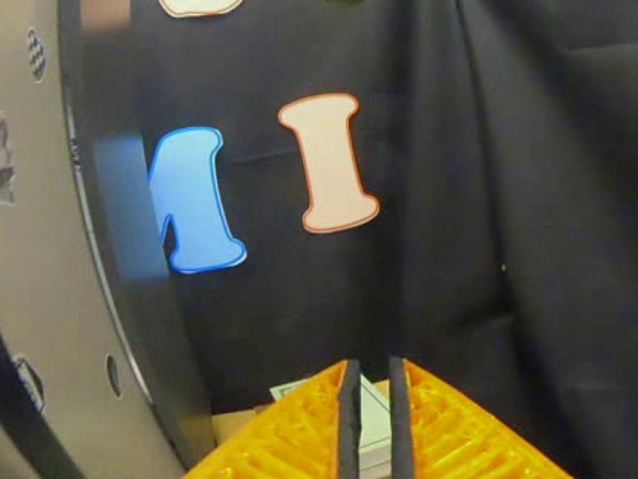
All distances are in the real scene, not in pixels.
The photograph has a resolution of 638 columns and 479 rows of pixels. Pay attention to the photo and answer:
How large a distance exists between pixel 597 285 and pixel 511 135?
0.35 meters

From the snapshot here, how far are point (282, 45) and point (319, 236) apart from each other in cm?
39.8

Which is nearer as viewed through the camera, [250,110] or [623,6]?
[623,6]

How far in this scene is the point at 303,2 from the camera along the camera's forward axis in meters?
0.82

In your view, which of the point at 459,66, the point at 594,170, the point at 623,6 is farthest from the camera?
the point at 459,66

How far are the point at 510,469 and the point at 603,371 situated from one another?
865 mm

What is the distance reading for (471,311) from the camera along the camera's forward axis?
94.6 cm

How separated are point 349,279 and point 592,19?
0.68 metres

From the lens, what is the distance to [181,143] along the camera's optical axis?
775mm

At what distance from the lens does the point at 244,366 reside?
87.4 cm

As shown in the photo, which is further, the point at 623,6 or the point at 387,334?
the point at 387,334

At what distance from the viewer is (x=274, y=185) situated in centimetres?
84.6

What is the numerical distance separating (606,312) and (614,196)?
0.24 m

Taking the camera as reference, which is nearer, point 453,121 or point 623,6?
point 623,6

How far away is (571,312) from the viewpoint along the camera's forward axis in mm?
812

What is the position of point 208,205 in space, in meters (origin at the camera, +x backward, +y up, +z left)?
(-0.808, 0.060, 0.185)

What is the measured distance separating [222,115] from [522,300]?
689 millimetres

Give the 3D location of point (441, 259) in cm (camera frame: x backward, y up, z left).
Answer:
(-92.5, -4.7, -23.4)

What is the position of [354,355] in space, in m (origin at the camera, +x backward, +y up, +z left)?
(-0.930, -0.258, -0.063)

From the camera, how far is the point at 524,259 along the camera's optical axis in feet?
2.90

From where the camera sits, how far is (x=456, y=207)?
912 millimetres

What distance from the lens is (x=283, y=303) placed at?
877 mm

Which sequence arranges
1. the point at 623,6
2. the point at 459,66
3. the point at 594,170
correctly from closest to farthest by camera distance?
the point at 623,6 → the point at 594,170 → the point at 459,66
